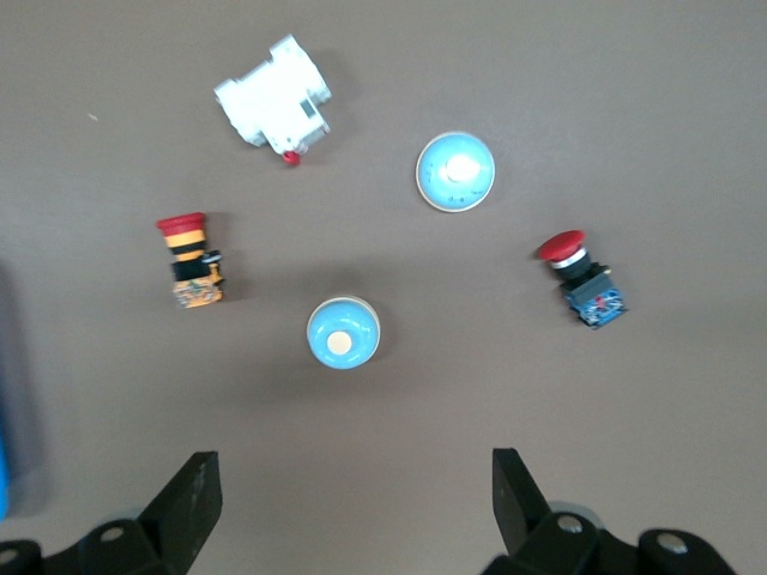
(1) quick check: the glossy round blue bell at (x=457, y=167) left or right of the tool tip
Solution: right
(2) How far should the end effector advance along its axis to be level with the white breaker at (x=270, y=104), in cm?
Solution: 21.2 cm
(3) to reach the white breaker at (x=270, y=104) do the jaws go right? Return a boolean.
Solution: false
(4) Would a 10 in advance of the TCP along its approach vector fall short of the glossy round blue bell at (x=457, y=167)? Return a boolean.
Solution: false
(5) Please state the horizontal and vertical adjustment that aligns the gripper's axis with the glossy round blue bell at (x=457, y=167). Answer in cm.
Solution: right by 6.6 cm, then up by 13.0 cm
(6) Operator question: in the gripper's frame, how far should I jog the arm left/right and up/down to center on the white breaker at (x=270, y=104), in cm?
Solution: left by 7.6 cm, then up by 17.8 cm
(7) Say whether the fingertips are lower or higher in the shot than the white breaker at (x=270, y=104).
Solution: lower
